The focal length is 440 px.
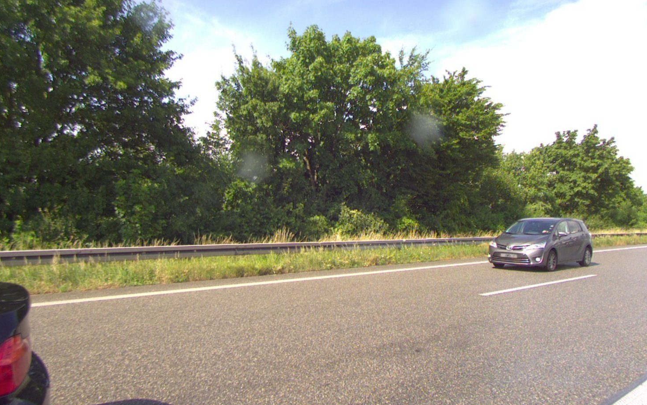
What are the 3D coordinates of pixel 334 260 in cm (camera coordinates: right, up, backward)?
(31, -169, -1340)

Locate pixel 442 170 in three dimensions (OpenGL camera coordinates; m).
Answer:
(5.96, 1.56, -22.69)

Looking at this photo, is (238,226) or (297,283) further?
(238,226)

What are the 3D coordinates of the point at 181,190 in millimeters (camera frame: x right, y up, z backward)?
(-4954, 381, -15025)

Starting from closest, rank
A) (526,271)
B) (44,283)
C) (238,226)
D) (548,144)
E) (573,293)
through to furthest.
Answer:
(44,283) < (573,293) < (526,271) < (238,226) < (548,144)

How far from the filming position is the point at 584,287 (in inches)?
395

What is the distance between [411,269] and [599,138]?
30947 millimetres

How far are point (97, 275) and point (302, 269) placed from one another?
5375 millimetres

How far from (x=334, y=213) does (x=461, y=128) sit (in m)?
11.0

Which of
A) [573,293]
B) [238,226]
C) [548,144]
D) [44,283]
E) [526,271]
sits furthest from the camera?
[548,144]

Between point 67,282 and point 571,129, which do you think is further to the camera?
point 571,129

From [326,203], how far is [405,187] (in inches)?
187

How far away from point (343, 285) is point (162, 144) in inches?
337

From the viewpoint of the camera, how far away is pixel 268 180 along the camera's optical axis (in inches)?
676

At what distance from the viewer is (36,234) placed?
11458 millimetres

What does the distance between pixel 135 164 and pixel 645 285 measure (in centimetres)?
1430

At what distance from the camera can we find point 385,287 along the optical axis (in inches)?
374

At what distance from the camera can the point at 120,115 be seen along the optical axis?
42.9 ft

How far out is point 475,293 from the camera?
8770 mm

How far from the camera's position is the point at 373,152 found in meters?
21.6

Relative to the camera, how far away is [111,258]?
972cm

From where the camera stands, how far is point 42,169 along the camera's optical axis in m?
12.1

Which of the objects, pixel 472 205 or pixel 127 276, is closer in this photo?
pixel 127 276
